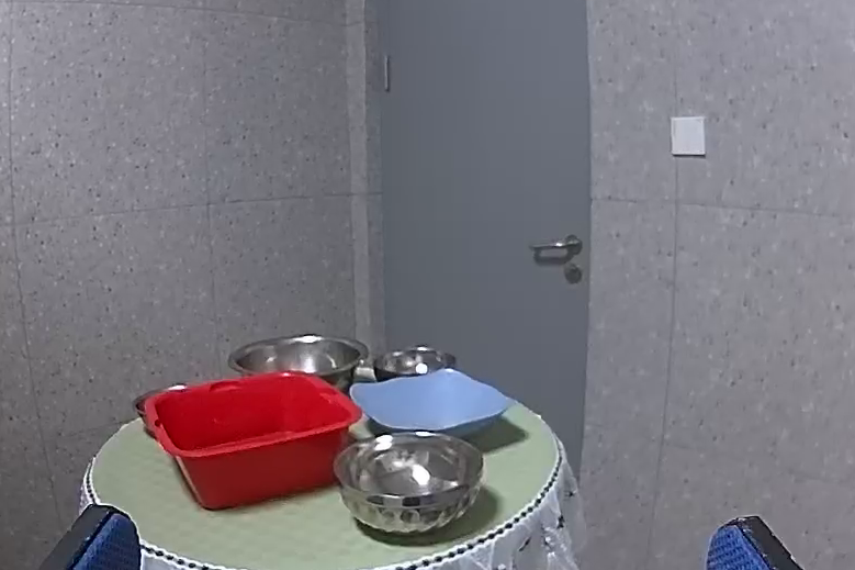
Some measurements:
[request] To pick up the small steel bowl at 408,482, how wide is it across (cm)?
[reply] I'd put it at 14 cm.
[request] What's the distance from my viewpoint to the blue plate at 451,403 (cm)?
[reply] The camera is 90 cm from the blue plate at 451,403.
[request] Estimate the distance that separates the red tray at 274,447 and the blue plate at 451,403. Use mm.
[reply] That's roughly 260 mm.
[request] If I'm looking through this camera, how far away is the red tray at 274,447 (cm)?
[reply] 74 cm.
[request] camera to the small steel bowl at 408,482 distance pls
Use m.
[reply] It's about 0.68 m away.
